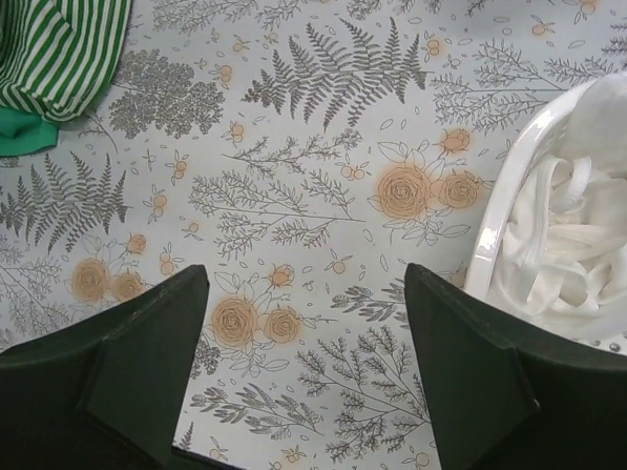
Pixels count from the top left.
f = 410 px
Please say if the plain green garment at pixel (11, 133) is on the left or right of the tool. left
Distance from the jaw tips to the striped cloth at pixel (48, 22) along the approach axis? roughly 0.291 m
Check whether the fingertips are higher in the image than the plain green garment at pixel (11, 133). no
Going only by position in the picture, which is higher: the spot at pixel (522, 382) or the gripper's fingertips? the gripper's fingertips
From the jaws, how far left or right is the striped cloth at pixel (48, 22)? 0.234 m left
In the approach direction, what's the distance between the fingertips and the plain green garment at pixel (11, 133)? roughly 0.245 m
